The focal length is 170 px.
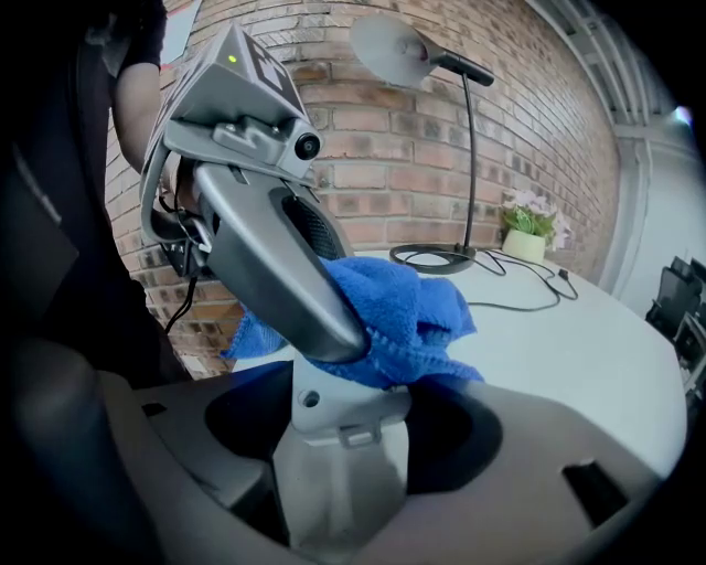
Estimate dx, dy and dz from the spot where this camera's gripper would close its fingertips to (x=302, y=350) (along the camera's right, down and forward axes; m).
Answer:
(-0.019, -0.016, -0.025)

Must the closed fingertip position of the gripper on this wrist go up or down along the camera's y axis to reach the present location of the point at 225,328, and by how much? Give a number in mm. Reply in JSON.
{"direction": "down", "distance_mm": 93}

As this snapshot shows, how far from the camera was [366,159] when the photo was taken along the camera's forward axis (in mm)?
296

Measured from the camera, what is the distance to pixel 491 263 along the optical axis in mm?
310

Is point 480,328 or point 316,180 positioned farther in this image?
point 316,180

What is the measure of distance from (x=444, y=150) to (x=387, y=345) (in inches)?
17.59

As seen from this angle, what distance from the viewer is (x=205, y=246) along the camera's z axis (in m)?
0.073

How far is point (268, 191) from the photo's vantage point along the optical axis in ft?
0.274

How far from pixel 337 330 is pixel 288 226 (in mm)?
57

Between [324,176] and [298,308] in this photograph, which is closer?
[298,308]

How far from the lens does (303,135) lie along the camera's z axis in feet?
0.307

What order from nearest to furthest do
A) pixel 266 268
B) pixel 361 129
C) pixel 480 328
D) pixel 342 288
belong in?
pixel 266 268 < pixel 342 288 < pixel 480 328 < pixel 361 129

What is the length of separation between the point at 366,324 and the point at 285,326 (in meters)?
0.040

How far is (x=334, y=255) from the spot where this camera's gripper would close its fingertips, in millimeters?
72

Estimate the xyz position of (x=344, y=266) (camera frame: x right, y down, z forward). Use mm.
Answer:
(-4, -8, 95)

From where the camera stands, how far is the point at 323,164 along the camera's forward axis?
291mm

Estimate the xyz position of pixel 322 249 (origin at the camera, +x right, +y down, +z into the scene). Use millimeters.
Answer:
(-22, -22, 120)

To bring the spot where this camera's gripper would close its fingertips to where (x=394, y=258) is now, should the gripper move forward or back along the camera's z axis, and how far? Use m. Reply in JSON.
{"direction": "forward", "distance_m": 0.202}

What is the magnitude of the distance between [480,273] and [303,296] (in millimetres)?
323

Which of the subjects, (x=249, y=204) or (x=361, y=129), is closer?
(x=249, y=204)

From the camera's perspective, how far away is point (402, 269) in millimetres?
86

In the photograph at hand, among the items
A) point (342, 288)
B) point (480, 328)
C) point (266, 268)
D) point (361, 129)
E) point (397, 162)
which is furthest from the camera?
point (397, 162)

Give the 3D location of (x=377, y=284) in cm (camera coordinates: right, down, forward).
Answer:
(1.3, 0.2, 8.3)

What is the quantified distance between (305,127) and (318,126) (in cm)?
25.5

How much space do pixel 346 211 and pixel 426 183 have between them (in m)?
0.196

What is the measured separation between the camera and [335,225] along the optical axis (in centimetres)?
12.6

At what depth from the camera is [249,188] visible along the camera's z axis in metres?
0.072
